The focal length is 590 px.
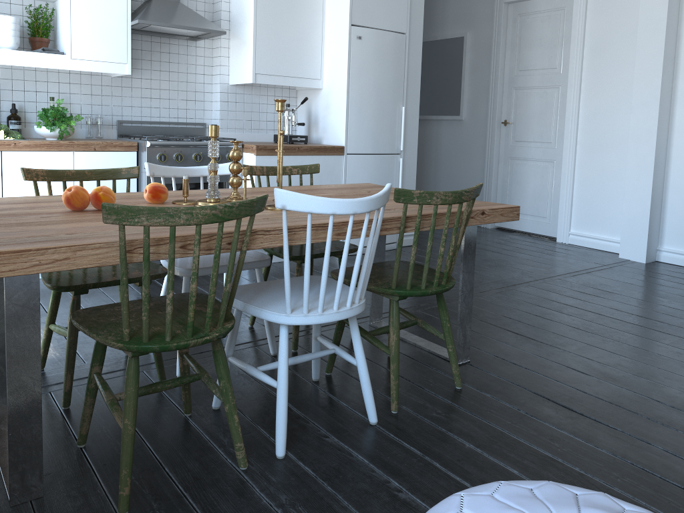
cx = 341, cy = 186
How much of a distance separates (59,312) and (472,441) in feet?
7.39

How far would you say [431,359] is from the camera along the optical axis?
104 inches

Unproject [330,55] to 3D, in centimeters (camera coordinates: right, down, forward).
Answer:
(-9, -105, 470)

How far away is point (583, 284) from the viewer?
4057 mm

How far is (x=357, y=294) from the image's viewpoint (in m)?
1.95

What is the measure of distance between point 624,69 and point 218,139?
3512mm

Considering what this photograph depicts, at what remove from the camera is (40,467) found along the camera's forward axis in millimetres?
1587

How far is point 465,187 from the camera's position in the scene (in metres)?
6.56

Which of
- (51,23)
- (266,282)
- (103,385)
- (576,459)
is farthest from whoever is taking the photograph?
(51,23)

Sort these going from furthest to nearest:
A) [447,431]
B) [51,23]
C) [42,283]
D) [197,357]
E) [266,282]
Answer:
1. [51,23]
2. [42,283]
3. [197,357]
4. [266,282]
5. [447,431]

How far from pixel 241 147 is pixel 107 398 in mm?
2726

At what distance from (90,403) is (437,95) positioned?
563 centimetres

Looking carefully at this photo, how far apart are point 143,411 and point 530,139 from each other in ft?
15.8

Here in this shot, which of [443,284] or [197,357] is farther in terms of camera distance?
[197,357]

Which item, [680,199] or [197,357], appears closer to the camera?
[197,357]

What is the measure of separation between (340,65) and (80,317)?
3258mm

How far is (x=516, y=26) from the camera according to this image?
19.8ft

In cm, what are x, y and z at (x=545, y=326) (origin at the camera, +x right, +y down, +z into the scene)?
(109, 75, 314)

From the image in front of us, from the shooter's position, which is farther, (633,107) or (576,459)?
(633,107)

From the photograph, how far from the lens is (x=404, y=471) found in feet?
5.80

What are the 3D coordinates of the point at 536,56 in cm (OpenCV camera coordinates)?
(193, -129, 584)

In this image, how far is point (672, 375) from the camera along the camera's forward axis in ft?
8.41

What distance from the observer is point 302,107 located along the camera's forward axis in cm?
506
